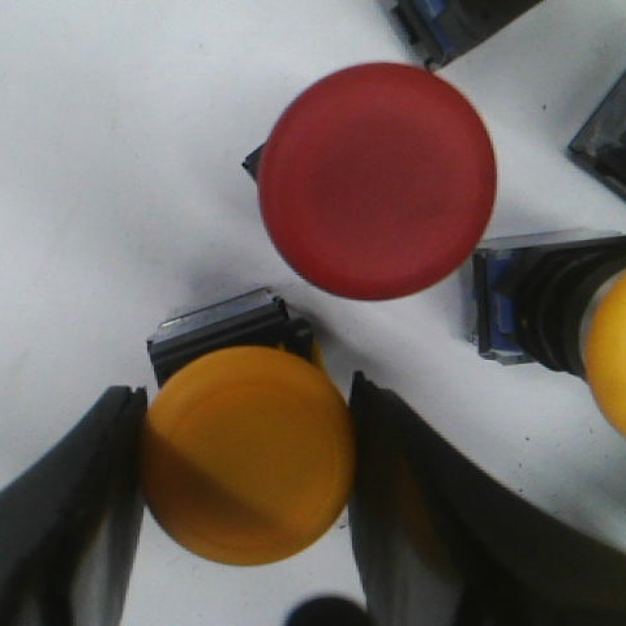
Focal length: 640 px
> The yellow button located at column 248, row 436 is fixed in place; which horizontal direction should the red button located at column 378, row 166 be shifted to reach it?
left
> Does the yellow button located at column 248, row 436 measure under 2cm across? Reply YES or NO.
NO
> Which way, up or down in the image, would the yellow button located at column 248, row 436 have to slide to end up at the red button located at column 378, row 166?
up
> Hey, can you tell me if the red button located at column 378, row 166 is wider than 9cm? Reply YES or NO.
NO
